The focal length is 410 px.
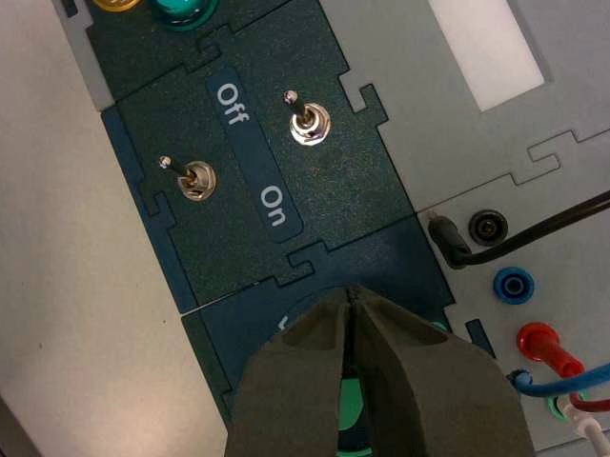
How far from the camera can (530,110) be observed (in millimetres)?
142

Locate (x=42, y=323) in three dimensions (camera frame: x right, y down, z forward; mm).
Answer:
(-192, 70, 305)

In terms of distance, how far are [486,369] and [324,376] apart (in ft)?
0.101

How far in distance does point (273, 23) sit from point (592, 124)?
126 millimetres

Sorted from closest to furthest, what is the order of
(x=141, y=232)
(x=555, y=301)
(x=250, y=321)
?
(x=555, y=301) < (x=250, y=321) < (x=141, y=232)

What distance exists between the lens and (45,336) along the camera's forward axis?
30.5 cm

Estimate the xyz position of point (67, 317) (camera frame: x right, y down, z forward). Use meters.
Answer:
(-0.171, 0.064, 0.299)

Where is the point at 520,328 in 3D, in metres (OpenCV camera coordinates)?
(0.079, 0.037, 0.145)

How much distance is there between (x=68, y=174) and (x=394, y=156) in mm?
247

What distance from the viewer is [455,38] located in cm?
14.8

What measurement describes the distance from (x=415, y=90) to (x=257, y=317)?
110 mm

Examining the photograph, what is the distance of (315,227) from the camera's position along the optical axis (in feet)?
0.534

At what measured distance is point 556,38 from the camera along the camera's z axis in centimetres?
13.9

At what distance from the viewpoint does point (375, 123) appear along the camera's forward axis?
0.156m

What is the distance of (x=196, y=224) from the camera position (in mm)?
175

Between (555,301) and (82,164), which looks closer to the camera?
(555,301)

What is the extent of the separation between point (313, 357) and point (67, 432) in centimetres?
30.7

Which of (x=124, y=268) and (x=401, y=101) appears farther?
(x=124, y=268)

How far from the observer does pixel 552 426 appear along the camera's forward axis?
0.143 metres

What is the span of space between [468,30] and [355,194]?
7.4cm

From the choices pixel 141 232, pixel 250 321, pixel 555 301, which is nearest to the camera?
pixel 555 301

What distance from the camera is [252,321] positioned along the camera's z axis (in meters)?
0.170

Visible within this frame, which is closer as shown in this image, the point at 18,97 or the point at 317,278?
the point at 317,278
